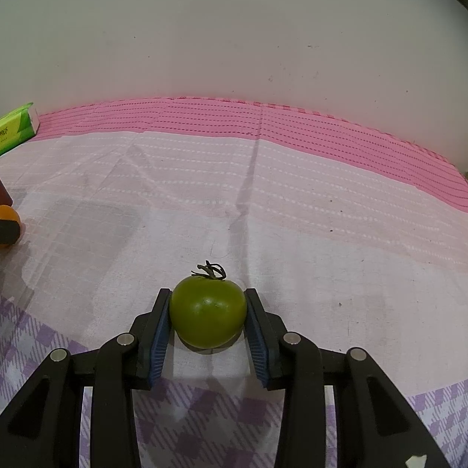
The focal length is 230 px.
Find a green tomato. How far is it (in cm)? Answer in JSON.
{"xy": [208, 312], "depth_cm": 9.4}
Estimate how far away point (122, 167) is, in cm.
21.7
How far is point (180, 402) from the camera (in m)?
0.09
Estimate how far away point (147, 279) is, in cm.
13.7
